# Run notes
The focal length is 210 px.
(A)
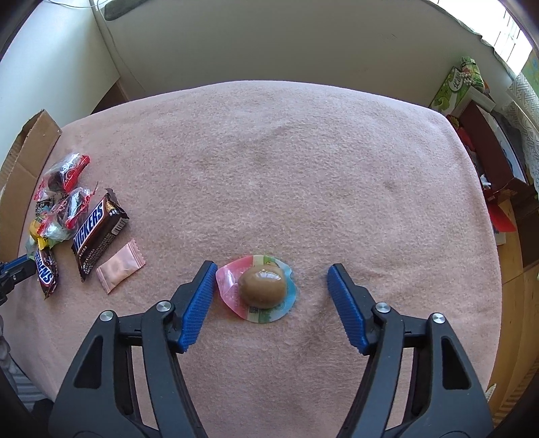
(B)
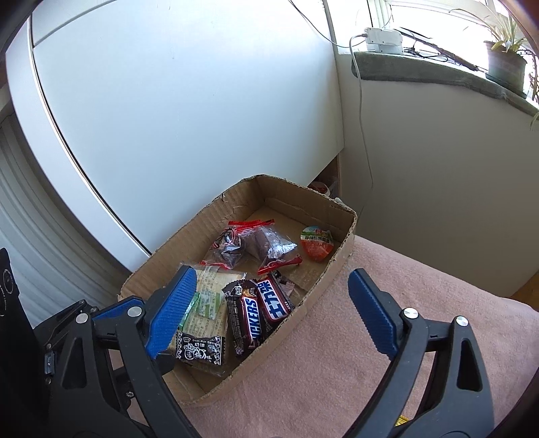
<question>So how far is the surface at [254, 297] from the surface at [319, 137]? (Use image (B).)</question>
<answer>0.451 metres</answer>
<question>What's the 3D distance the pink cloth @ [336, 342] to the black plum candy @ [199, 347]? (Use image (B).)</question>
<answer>0.130 metres</answer>
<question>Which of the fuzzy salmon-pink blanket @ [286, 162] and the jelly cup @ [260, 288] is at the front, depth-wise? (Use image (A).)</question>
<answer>the jelly cup</answer>
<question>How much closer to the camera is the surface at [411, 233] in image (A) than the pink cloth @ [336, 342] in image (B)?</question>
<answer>0.041 metres</answer>
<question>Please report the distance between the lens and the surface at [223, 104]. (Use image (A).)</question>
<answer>0.178 metres</answer>
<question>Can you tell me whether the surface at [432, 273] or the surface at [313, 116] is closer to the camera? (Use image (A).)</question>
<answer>the surface at [432, 273]</answer>
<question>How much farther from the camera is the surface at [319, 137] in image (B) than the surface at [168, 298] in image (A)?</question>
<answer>0.398 metres</answer>
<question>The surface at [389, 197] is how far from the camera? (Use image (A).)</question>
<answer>0.139 metres</answer>
